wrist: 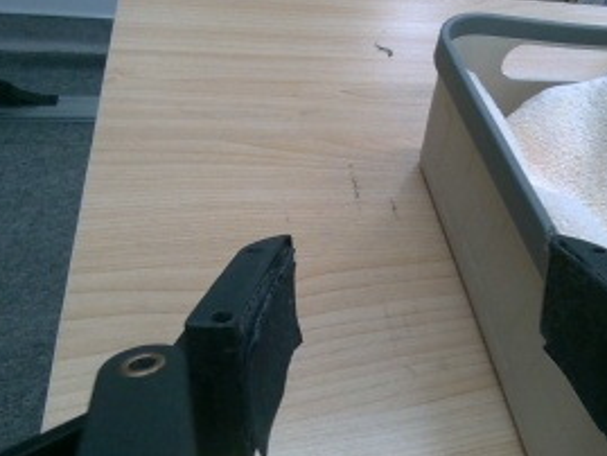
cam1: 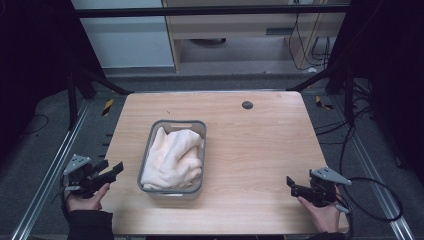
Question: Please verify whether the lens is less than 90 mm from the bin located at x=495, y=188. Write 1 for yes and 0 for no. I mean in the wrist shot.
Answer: 0

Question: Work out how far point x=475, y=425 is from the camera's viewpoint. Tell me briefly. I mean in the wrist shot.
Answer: Estimated at 204 mm.

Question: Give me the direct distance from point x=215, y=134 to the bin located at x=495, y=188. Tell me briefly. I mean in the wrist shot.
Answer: approx 183 mm

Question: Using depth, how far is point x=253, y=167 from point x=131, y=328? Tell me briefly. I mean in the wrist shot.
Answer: approx 119 mm

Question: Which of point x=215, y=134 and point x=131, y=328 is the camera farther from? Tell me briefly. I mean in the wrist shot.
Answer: point x=215, y=134

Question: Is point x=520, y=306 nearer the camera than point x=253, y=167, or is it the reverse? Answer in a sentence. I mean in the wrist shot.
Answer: Point x=520, y=306 is closer to the camera.

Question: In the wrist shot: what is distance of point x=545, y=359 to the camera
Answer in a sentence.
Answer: Point x=545, y=359 sits about 175 mm away.

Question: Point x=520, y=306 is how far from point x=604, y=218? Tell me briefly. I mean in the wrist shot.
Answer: ~68 mm

